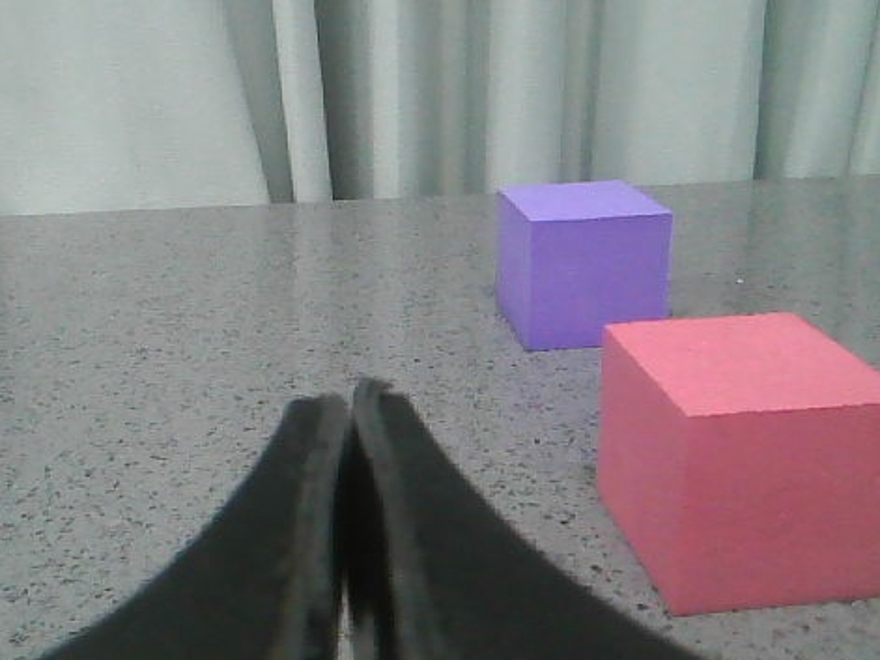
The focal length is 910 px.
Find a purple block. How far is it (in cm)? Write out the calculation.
Position in the image: (581, 247)
Opposite edges: (499, 265), (667, 265)
Apparent size = 667 - 499 = 168 px
True size ≈ 7.6 cm
Distance = focal length × true size / apparent size = 910 × 7.6 / 168 = 41.2 cm
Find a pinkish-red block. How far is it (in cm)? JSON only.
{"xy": [757, 444], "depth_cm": 22.9}
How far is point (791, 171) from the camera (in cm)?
67.6
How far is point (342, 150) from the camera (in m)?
0.675
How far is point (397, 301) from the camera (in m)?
0.464
